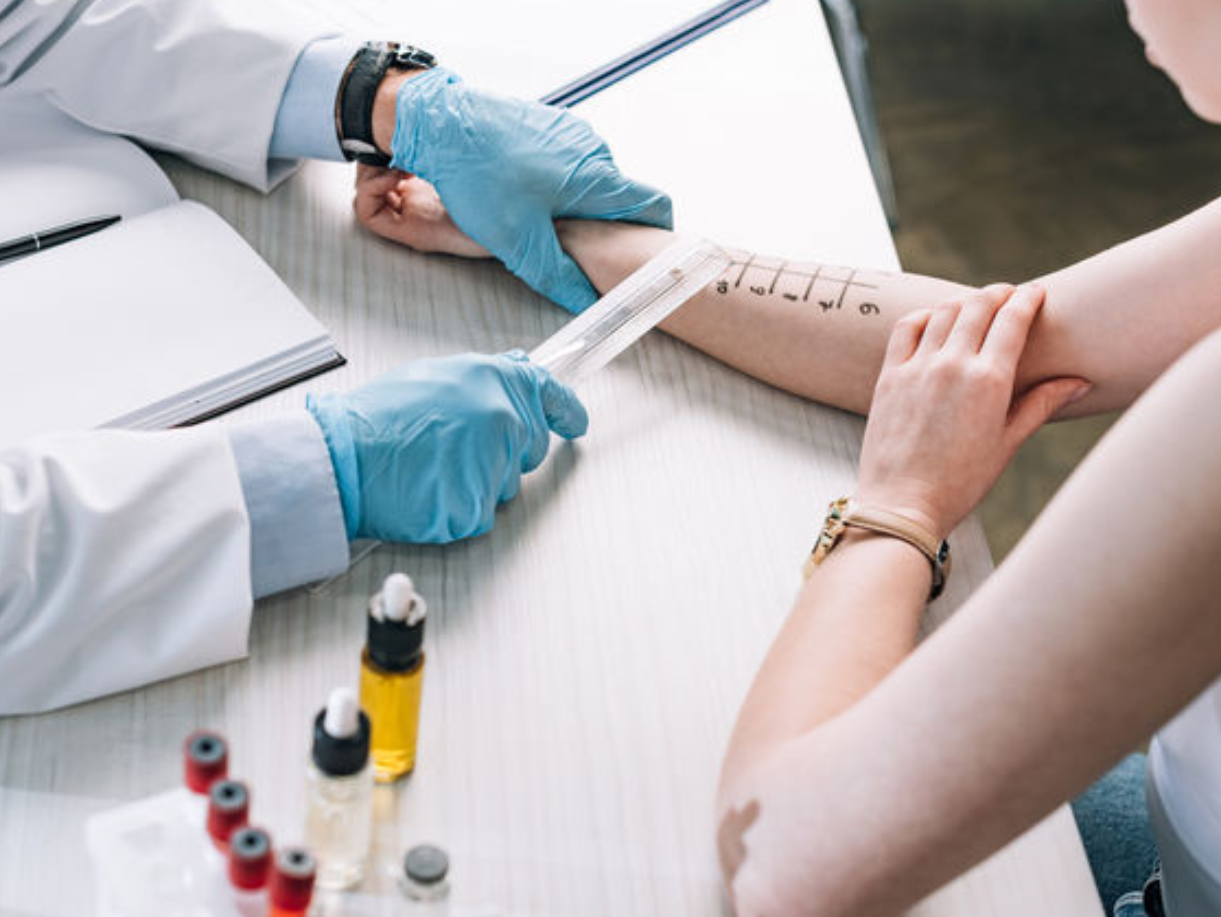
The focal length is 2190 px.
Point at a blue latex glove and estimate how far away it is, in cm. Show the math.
Position in the image: (440, 443)
Edge pixels: (338, 482), (574, 395)
Span in pixels = √((574 - 338)² + (482 - 395)²) = 252 px
Physical span ≈ 12.1 cm
Distance = focal length · physical span / span in pixels = 2190 · 12.1 / 252 = 105.2 cm
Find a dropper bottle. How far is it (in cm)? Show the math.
Position in the image: (394, 675)
Edge pixels: (392, 780), (397, 574)
Span in pixels = √((397 - 392)² + (780 - 574)²) = 206 px
Physical span ≈ 8.7 cm
Distance = focal length · physical span / span in pixels = 2190 · 8.7 / 206 = 92.5 cm
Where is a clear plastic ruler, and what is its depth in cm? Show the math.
Position in the image: (613, 327)
Edge pixels: (311, 589), (710, 244)
Span in pixels = √((710 - 311)² + (589 - 244)²) = 527 px
Physical span ≈ 28.3 cm
Distance = focal length · physical span / span in pixels = 2190 · 28.3 / 527 = 117.6 cm
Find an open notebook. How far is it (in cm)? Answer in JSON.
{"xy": [51, 303], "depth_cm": 113.1}
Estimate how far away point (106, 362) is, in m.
1.11
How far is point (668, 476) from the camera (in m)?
1.11
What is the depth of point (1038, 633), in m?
0.86
